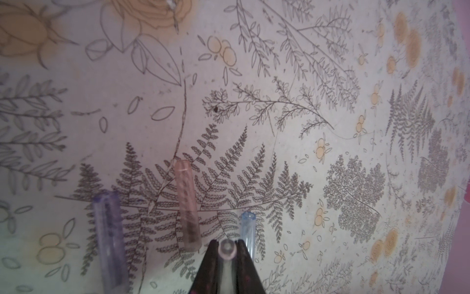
the blue cap at [247, 229] to the purple cap at [106, 237] straight line	79 millimeters
the pink cap at [187, 203] overall length	53 millimeters
